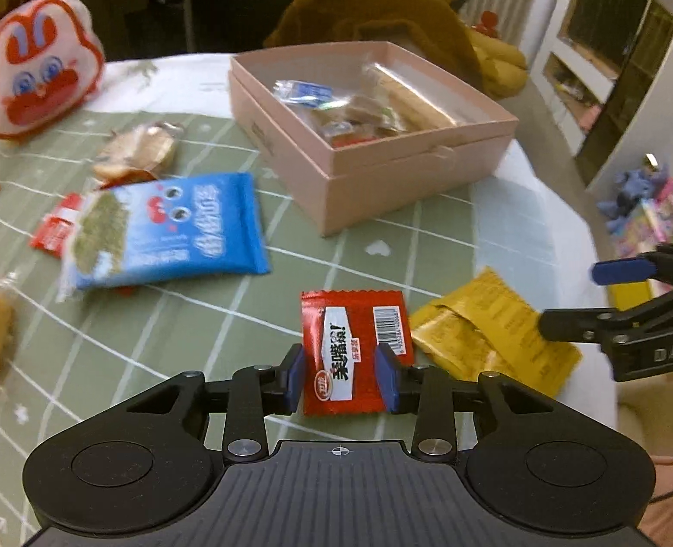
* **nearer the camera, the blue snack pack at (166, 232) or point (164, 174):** the blue snack pack at (166, 232)
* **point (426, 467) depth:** 54 millimetres
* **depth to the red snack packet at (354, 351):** 149 millimetres
